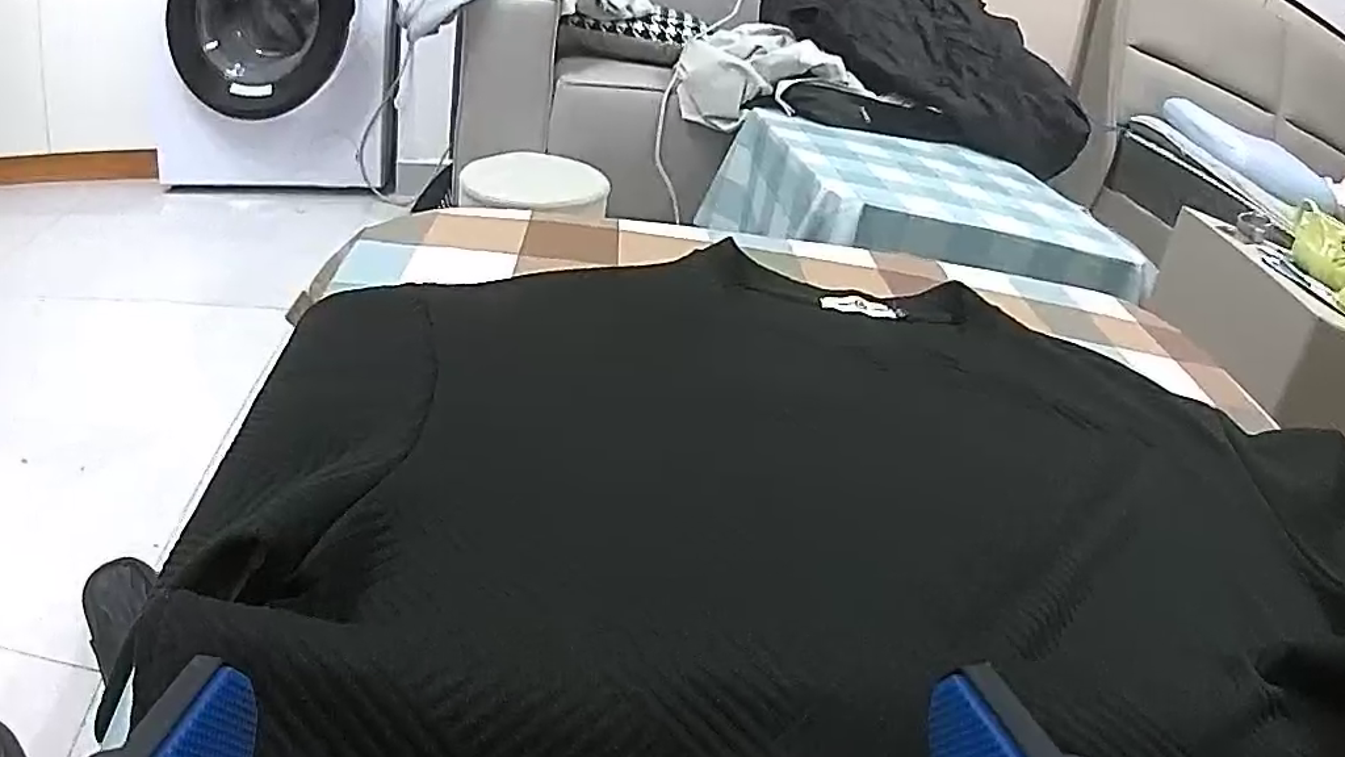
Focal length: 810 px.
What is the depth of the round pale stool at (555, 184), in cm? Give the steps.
Real span ≈ 30.7 cm
Endpoints: (459, 174), (608, 191)
Span in pixels = √((608 − 459)² + (191 − 174)²) = 150 px
Distance from the camera = focal length × real span / span in pixels = 810 × 30.7 / 150 = 165.8 cm
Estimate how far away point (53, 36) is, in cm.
176.2
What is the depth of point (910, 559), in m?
0.33
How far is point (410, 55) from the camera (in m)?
1.86
